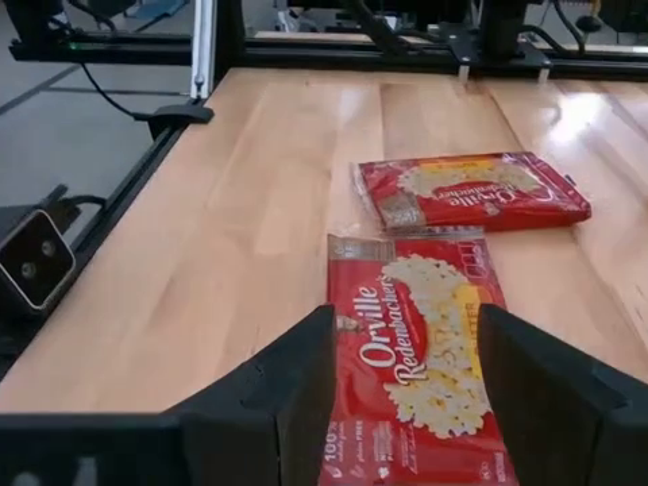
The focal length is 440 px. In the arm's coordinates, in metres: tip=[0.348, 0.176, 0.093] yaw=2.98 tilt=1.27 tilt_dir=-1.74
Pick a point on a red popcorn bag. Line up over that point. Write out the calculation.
Red popcorn bag: pixel (496, 191)
Where the gripper would land: below the image
Error right in the image ≈ 0.087 m
Error up in the image ≈ 0.215 m
Image right, in the arm's axes = (cos(yaw), sin(yaw)) = (cos(2.98), sin(2.98)) = (-0.987, 0.161)
Image up, in the arm's axes = (-sin(yaw), cos(yaw)) = (-0.161, -0.987)
Move = error right × image right + error up × image up = 0.087 × (-0.987, 0.161) + 0.215 × (-0.161, -0.987) = (-0.120, -0.198) m
Target = tip + move = (0.348, 0.176) + (-0.120, -0.198) = (0.228, -0.022) m
Distance to move = √((-0.120)² + (-0.198)²) = 0.232 m
Lined up to begin with (within 0.02 m)? 0.232 ≥ 0.02, so no
